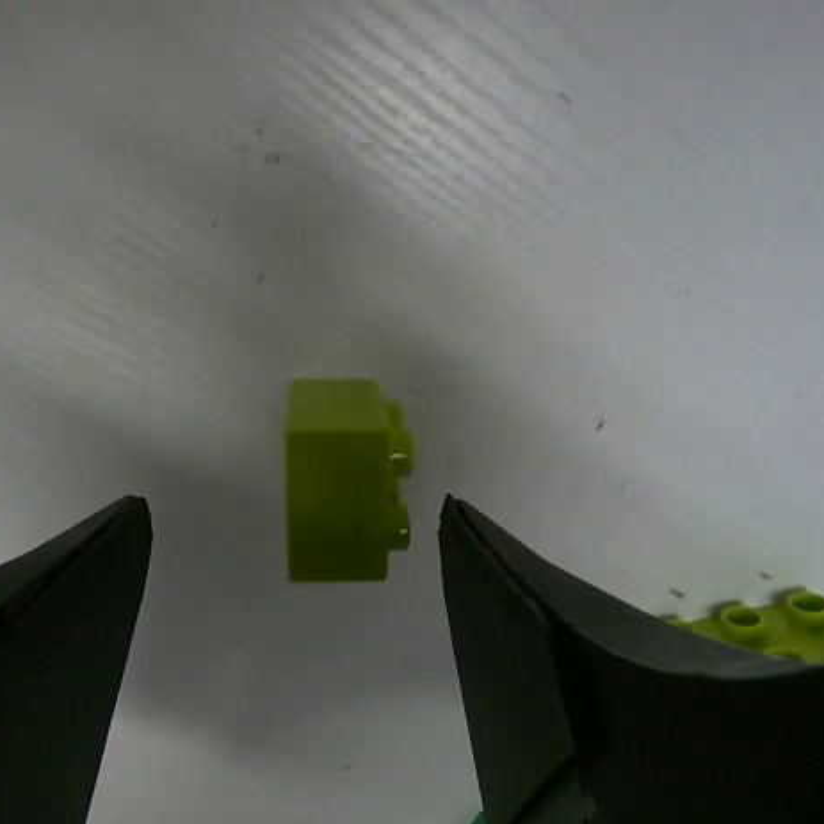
To be in line with the yellow-green brick seen at column 342, row 481, the fingertips should slide 1.0 centimetres to the right.
